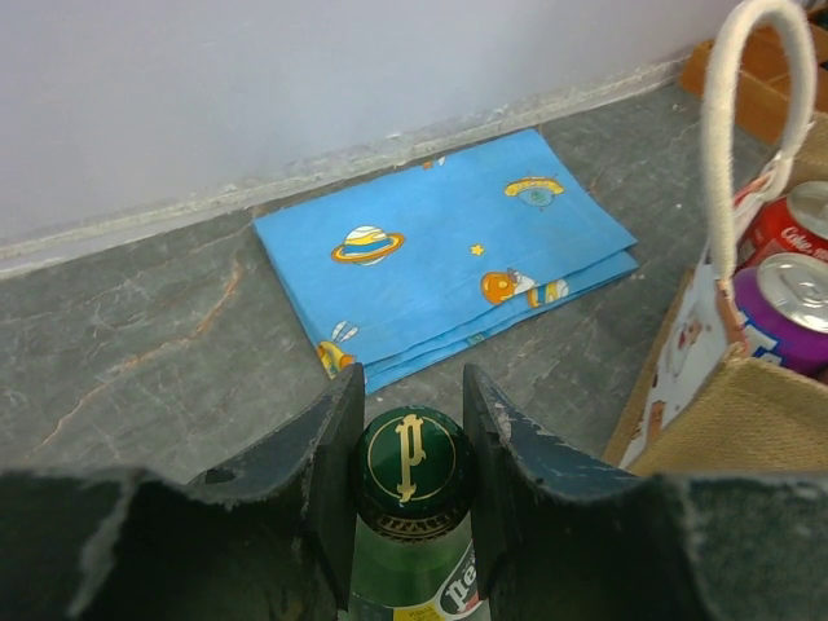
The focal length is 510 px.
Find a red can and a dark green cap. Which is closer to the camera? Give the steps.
Red can: at (792, 225), depth: about 30.0 cm
Dark green cap: at (412, 459), depth: about 9.9 cm
Compare the depths: 9.9 < 30.0
Closer: dark green cap
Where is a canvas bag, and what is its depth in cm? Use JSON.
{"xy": [712, 406], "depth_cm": 21.7}
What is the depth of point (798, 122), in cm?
25.9
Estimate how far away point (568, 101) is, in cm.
53.8
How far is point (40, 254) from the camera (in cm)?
39.1
